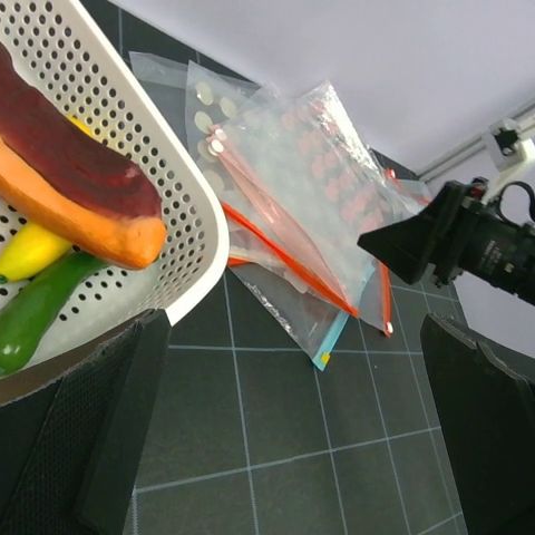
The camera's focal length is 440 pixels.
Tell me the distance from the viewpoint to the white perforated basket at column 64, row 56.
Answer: about 35.2 cm
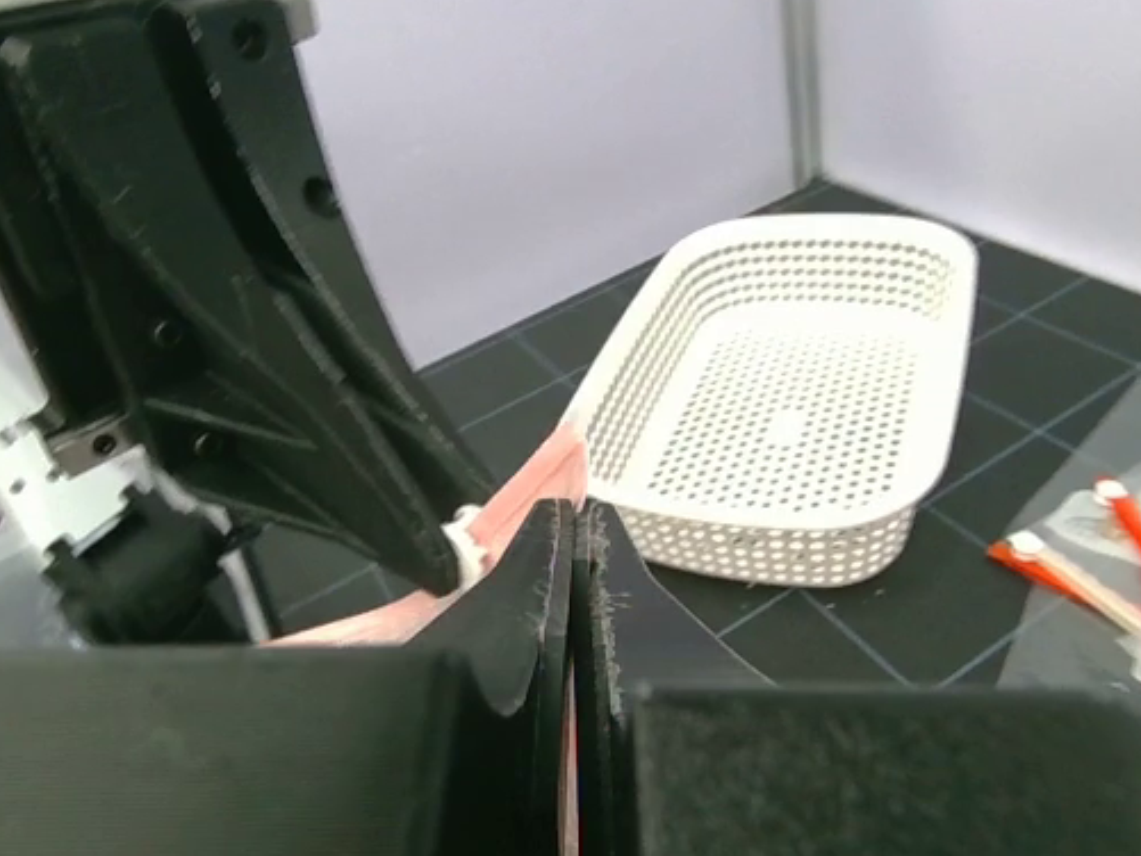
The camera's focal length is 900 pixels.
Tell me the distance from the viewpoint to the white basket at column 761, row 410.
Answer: about 68.5 cm
